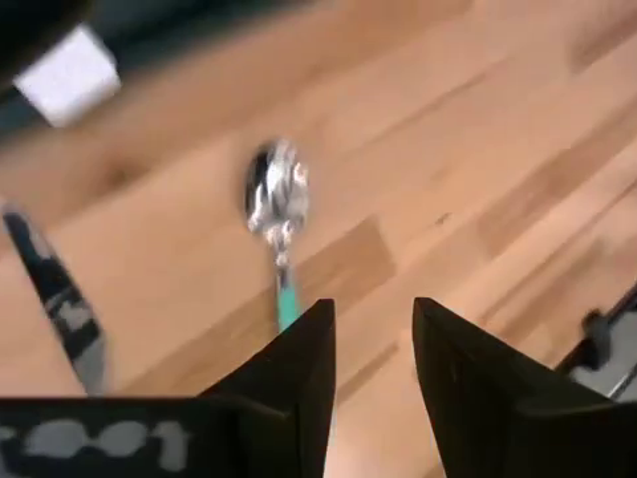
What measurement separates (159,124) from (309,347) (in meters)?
0.188

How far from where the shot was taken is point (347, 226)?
28.0 cm

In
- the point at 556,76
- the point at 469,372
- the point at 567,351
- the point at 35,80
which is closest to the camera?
the point at 469,372

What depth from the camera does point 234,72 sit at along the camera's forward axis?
238 mm

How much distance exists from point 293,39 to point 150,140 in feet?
0.325

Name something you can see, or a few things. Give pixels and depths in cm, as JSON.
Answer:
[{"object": "spoon", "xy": [275, 199], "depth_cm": 25.1}]

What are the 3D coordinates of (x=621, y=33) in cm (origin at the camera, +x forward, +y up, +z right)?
(36.7, 18.3, 27.0)

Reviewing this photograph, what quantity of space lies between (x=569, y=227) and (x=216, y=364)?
32.0 centimetres

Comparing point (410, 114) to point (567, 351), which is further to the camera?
point (567, 351)

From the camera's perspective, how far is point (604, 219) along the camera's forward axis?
15.45 inches

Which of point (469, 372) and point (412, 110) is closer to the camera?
point (469, 372)

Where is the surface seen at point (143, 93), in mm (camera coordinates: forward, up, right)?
(222, 74, -88)

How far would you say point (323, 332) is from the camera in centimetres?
8.3

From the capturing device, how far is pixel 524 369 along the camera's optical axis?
66 millimetres

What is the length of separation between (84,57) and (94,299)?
116 mm

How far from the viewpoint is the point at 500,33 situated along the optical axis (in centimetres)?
31.0

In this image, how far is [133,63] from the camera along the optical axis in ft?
0.694

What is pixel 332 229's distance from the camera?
10.87 inches
